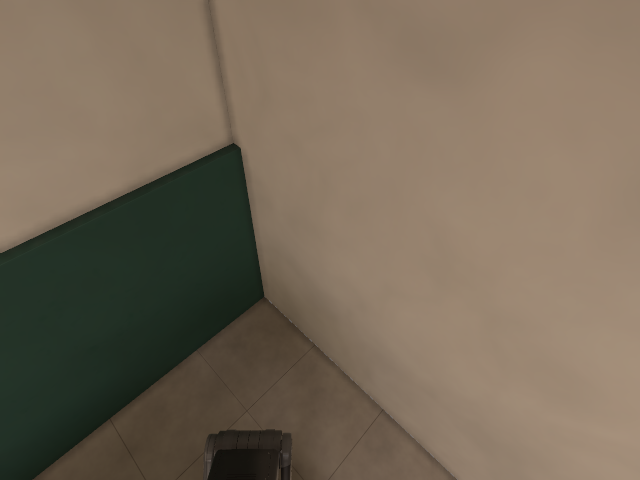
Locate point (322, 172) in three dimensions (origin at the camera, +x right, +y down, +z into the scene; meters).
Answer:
(0.008, -0.209, 1.046)

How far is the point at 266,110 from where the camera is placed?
107.8 cm

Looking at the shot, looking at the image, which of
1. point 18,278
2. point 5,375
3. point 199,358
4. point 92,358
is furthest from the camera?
point 199,358

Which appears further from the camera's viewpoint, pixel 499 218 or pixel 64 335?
pixel 64 335

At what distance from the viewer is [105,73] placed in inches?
35.44

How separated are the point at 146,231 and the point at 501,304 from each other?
1.158 metres

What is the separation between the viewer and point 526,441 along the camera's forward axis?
1050mm

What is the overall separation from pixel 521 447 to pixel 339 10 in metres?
1.351

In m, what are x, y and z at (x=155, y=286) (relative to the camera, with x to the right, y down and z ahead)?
(-0.686, 0.194, 1.411)

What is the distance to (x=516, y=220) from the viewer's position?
0.680 meters

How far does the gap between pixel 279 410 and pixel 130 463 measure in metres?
0.713

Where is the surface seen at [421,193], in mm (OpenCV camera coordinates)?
(245, -112, 815)

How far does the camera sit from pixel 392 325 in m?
1.244

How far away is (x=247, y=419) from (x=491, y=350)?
1294 millimetres

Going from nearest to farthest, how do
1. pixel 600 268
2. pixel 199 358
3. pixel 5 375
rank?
1. pixel 600 268
2. pixel 5 375
3. pixel 199 358

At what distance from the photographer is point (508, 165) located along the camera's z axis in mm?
632

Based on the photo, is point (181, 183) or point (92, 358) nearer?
point (181, 183)

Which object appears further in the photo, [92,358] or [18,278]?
[92,358]

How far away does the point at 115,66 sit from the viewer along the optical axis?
0.908 m

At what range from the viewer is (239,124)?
1.242 m

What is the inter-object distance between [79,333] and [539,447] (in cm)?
159.9

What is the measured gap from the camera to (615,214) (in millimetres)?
553

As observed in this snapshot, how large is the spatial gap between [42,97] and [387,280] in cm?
106.3
